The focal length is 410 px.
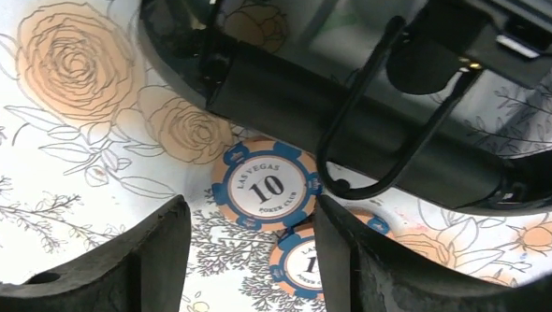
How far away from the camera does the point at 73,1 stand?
11.4cm

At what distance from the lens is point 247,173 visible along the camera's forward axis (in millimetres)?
146

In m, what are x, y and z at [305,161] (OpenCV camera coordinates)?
(0.010, 0.002, 0.144)

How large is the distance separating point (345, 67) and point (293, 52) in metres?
0.017

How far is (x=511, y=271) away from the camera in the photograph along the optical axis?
0.175m

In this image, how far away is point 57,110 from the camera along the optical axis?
0.429ft

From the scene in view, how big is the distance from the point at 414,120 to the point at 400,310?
0.069 m

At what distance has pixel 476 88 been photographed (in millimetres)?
132

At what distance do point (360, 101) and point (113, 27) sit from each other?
7.6 cm

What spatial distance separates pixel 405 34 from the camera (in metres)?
0.100

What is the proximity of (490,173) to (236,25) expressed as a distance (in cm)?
8.7

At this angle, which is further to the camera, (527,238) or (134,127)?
(527,238)

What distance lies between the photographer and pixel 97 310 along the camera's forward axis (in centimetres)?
6.1

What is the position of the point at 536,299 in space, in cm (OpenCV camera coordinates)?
(2.3, 1.3, 3.8)

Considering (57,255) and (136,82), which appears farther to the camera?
(57,255)

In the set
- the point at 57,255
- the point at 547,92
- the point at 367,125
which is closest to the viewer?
the point at 367,125

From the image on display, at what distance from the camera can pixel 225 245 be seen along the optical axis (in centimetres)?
16.3

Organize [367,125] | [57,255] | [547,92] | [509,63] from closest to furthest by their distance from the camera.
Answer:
[509,63]
[367,125]
[547,92]
[57,255]

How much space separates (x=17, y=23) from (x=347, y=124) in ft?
0.334

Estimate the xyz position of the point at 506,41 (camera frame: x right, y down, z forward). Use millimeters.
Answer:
(42, -21, 75)

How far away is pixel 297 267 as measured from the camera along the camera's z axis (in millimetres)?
166

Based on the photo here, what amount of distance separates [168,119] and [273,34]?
4.5 cm

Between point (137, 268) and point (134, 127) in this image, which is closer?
point (137, 268)
